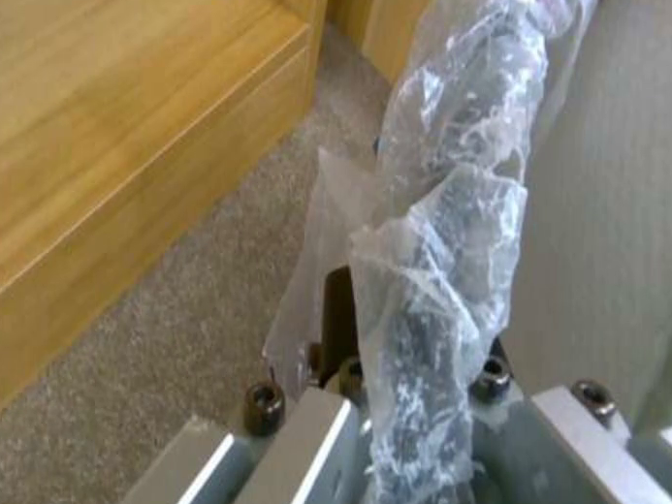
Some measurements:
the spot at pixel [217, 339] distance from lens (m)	0.351
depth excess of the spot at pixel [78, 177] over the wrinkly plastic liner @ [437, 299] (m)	0.186
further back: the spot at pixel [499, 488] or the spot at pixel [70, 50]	spot at pixel [70, 50]
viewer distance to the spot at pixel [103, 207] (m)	0.284
